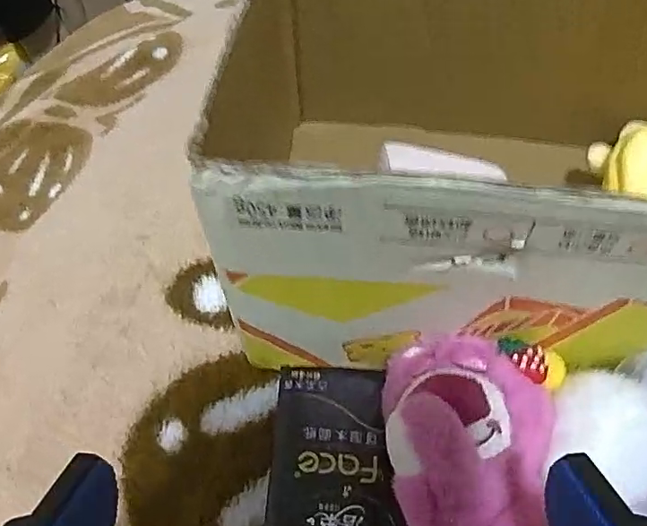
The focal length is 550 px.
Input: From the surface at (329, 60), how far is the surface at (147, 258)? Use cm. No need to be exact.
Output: About 13 cm, straight-line.
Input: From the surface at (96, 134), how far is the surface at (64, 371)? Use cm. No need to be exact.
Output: About 17 cm, straight-line.
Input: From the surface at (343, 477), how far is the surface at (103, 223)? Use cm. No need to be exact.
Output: About 18 cm, straight-line.
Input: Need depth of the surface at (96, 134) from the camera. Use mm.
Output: It's 327 mm away.
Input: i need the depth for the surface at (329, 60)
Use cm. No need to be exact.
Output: The depth is 25 cm.
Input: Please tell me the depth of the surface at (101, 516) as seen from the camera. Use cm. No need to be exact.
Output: Depth: 9 cm.
